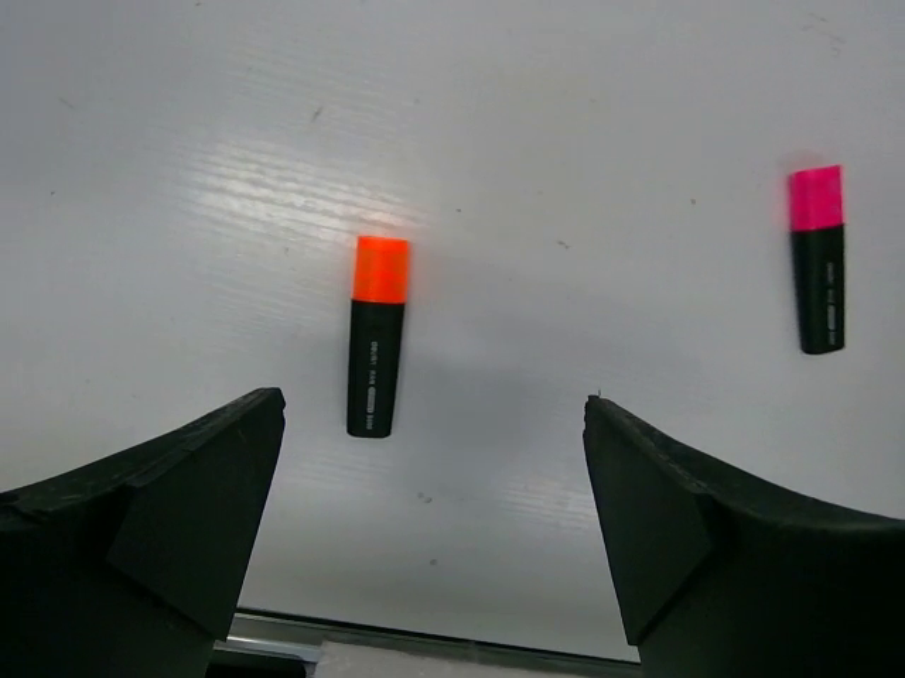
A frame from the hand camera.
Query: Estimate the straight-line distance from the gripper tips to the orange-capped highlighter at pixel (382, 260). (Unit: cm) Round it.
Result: 14 cm
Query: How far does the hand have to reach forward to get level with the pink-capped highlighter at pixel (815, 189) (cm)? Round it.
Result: 17 cm
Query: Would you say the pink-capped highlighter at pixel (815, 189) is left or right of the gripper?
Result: right
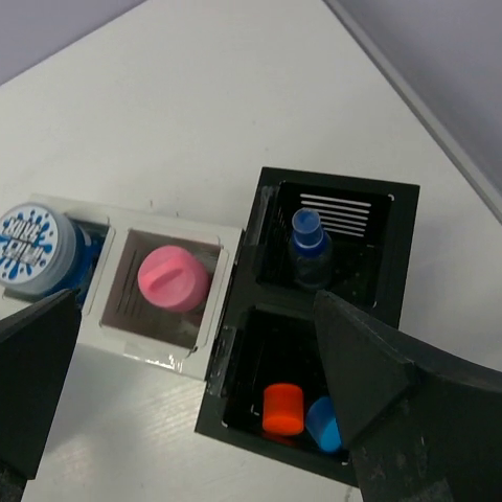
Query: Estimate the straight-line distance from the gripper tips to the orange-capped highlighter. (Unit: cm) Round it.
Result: 16 cm
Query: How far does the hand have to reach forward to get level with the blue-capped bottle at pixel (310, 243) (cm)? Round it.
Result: 9 cm
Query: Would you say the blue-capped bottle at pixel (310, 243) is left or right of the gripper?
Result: right
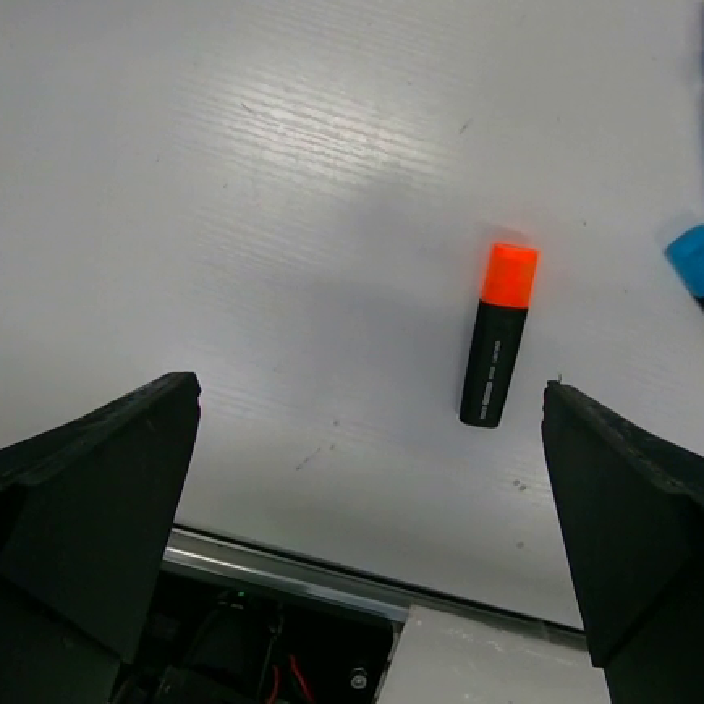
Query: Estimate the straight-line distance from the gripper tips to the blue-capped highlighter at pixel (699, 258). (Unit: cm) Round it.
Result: 27 cm
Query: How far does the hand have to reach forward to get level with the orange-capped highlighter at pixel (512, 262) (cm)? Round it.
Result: 16 cm
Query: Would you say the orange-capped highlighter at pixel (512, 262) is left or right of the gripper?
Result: right
